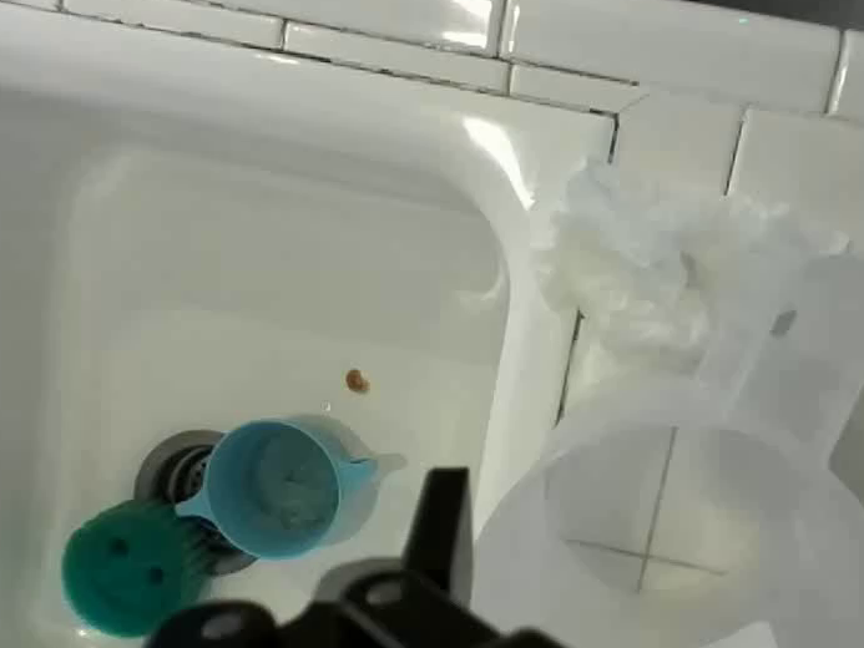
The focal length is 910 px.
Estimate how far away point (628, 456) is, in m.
0.454
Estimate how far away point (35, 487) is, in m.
0.673
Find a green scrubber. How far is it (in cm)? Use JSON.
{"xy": [137, 550], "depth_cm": 66.0}
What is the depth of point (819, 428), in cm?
42.1
